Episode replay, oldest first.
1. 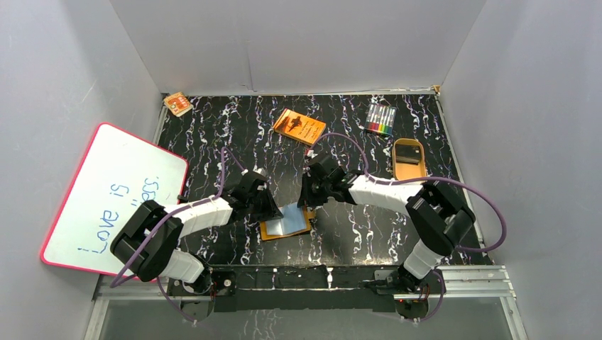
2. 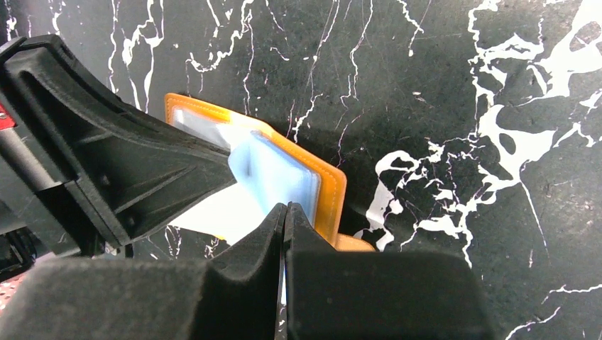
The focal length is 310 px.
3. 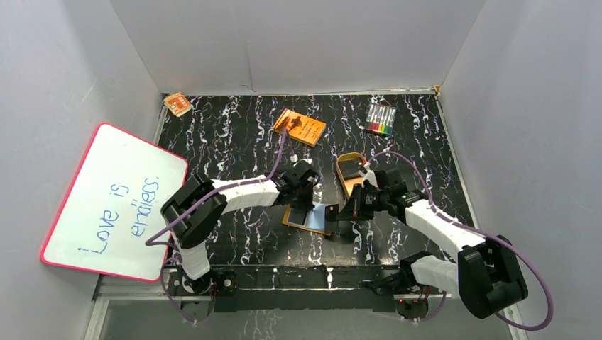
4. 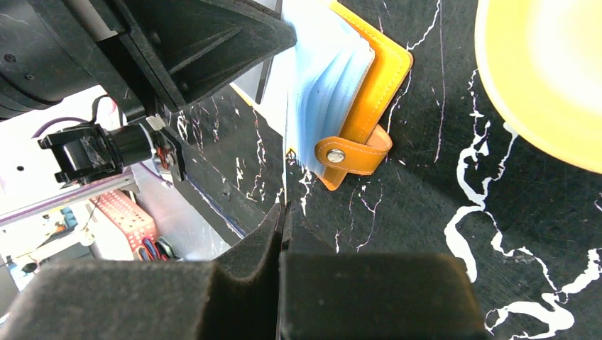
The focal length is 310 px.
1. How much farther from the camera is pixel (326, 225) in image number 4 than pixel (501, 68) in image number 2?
0.126 m
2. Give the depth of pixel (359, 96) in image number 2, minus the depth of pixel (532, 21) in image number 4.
0.051 m
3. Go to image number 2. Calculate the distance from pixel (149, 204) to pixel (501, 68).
0.184 m
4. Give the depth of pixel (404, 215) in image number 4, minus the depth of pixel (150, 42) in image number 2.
-0.033 m
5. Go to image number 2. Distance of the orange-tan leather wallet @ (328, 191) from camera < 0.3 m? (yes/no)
yes
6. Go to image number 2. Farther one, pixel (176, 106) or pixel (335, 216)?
pixel (176, 106)
